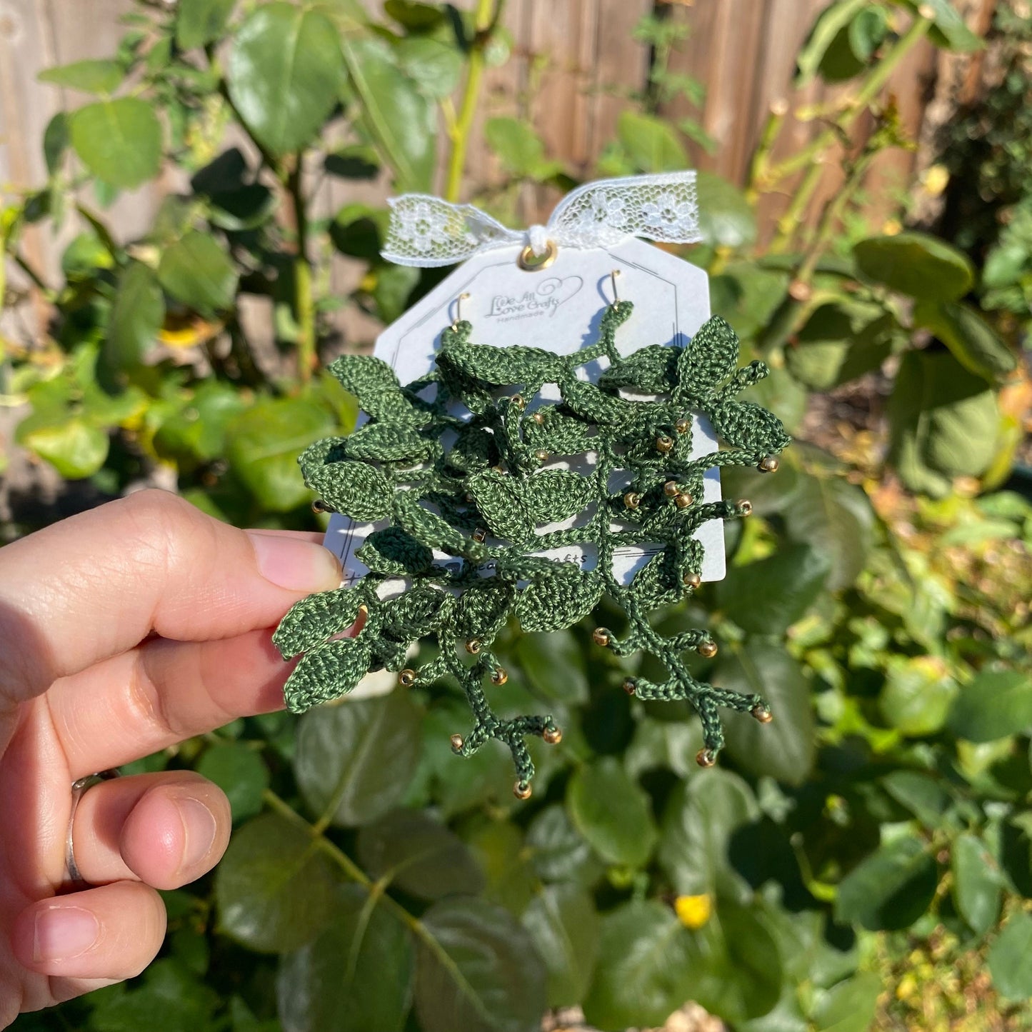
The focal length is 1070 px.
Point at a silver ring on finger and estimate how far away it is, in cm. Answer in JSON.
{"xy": [69, 845], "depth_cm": 17.4}
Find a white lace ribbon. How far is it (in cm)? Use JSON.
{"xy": [565, 227], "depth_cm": 16.2}
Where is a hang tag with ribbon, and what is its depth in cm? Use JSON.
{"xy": [551, 301], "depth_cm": 16.1}
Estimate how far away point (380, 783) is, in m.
0.19
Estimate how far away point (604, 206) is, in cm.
16.0
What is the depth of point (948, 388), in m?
0.24
